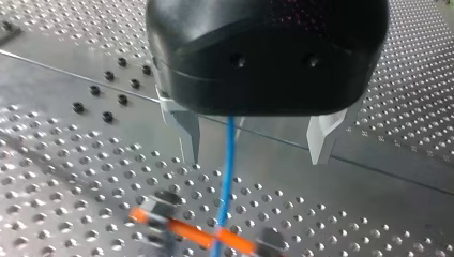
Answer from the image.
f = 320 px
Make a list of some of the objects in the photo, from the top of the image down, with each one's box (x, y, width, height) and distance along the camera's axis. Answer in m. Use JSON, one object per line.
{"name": "black screw", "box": [2, 20, 11, 11], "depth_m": 0.379}
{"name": "black screw", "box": [118, 57, 9, 10], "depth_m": 0.379}
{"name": "black screw", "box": [142, 65, 9, 10], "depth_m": 0.380}
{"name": "black screw", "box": [104, 71, 11, 10], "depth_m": 0.357}
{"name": "black screw", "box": [131, 79, 9, 10], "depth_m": 0.357}
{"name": "black screw", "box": [90, 86, 11, 10], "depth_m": 0.336}
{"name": "black screw", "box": [118, 94, 10, 11], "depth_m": 0.335}
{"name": "black screw", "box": [72, 102, 13, 12], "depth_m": 0.315}
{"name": "black screw", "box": [102, 111, 11, 12], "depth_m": 0.314}

